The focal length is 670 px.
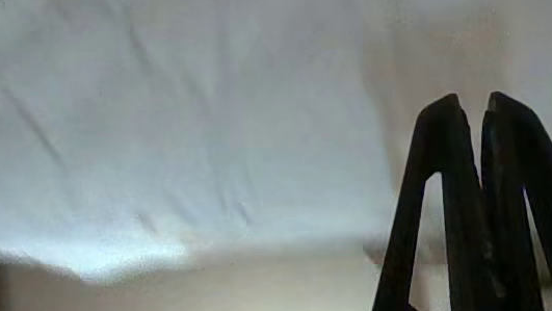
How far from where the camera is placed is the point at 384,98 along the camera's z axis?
57.3cm

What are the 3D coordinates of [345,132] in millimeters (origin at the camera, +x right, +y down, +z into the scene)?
(63, -21, 606)

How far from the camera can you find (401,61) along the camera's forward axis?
559 millimetres

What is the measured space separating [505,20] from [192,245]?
456mm

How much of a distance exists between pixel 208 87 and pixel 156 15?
12.5 cm

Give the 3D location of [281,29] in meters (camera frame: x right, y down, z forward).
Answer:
(0.007, -0.121, 0.658)

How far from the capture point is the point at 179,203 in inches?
30.92

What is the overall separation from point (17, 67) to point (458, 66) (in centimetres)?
69.4

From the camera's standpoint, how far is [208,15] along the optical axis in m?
0.733

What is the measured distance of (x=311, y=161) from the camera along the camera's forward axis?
0.640 meters

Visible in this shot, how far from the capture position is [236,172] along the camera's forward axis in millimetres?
713

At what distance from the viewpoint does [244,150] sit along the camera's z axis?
701mm

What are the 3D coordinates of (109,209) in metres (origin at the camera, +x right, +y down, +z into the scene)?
(-0.193, 0.065, 0.871)

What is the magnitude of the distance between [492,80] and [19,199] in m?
0.731

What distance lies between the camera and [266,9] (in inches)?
26.48

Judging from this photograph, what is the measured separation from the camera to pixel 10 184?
102.8 centimetres
